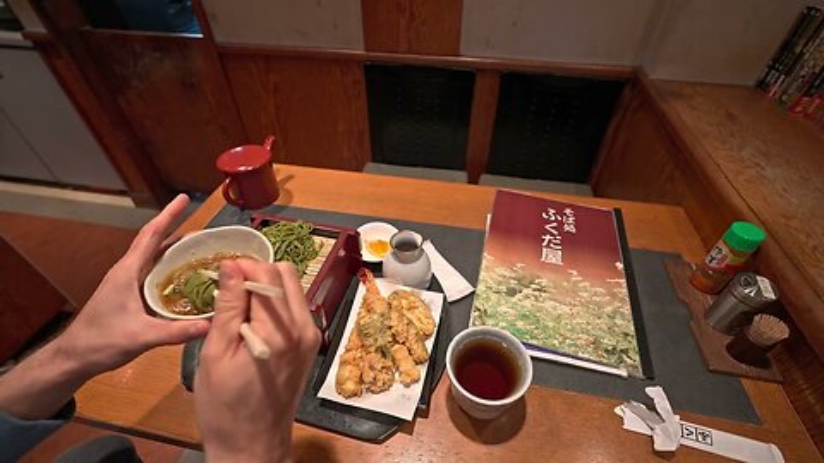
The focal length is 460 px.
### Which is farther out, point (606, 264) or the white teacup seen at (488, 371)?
Point (606, 264).

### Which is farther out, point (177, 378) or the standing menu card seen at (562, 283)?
The standing menu card seen at (562, 283).

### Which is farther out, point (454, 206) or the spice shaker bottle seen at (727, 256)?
Point (454, 206).

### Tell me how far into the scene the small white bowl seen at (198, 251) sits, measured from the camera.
480 millimetres.

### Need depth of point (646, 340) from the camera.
482 millimetres.

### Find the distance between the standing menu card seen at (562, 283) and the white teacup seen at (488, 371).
158 millimetres.

